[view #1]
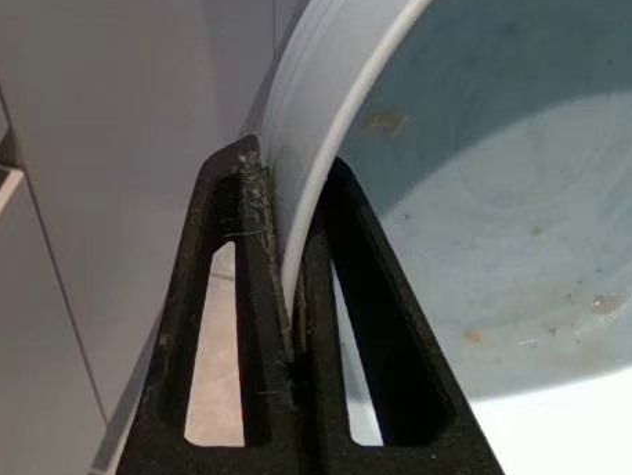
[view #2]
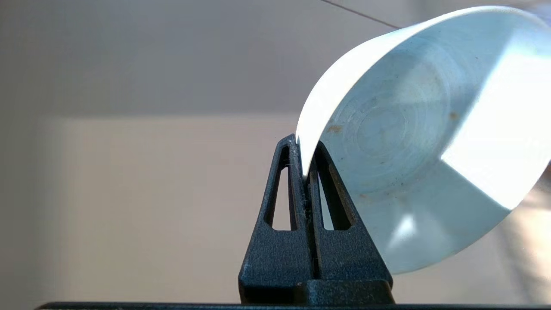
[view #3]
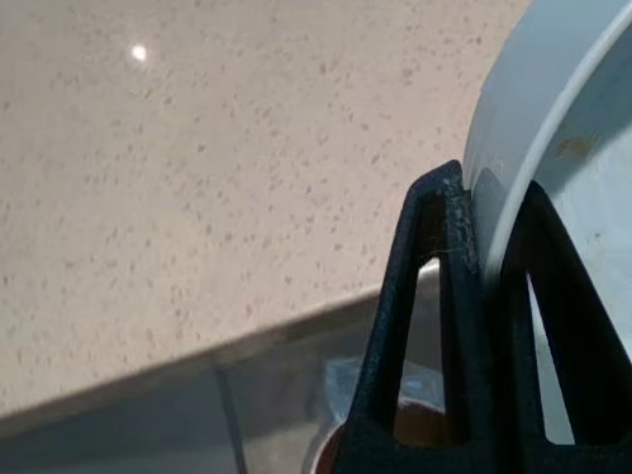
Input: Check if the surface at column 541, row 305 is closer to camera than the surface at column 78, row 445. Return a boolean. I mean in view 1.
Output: True
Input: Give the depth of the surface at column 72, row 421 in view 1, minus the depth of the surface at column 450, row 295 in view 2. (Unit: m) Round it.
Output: 0.24 meters.
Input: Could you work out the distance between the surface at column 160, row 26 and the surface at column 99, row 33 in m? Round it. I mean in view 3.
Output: 0.03 meters.
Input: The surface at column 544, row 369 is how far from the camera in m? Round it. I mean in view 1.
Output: 0.22 meters.
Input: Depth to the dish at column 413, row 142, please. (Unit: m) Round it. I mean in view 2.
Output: 0.18 meters.
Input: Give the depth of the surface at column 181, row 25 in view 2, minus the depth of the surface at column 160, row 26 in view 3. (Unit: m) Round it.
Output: -0.08 meters.
